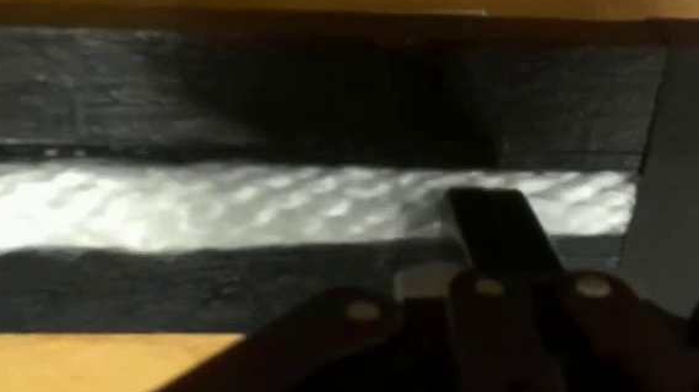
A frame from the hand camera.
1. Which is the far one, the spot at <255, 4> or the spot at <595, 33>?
The spot at <255, 4> is deeper.
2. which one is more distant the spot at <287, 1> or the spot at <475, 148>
The spot at <287, 1> is farther.
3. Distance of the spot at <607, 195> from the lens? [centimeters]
Approximately 17.1 cm.
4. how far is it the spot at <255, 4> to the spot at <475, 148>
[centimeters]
~7.1 cm
